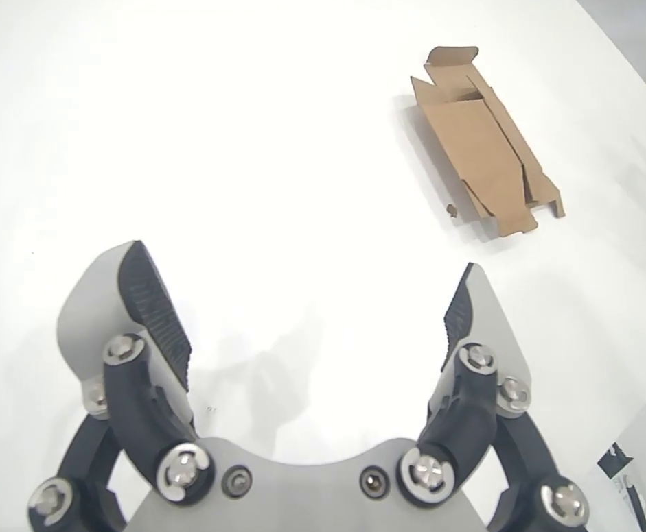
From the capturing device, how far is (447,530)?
5.2 centimetres

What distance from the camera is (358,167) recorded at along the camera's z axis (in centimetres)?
28.7

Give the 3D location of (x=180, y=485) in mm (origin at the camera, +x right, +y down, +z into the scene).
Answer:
(-24, 37, 54)

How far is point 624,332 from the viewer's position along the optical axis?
323 millimetres

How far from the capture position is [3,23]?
0.727 ft

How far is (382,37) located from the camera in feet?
1.174

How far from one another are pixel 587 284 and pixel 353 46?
343 millimetres

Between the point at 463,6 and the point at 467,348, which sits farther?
the point at 463,6

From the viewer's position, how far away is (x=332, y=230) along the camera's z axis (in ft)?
0.842

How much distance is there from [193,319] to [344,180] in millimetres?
164

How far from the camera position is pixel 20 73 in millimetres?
215

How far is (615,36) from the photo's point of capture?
214.0 cm

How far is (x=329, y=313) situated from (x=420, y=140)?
203 mm

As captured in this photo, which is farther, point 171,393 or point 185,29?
point 185,29

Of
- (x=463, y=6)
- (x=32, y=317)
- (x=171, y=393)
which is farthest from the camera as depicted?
(x=463, y=6)

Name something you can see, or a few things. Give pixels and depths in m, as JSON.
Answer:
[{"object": "carton", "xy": [488, 147], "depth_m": 0.302}]

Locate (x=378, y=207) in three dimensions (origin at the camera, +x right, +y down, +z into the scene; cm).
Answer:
(4.7, -5.0, 27.9)

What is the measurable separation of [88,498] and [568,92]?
61.5 cm
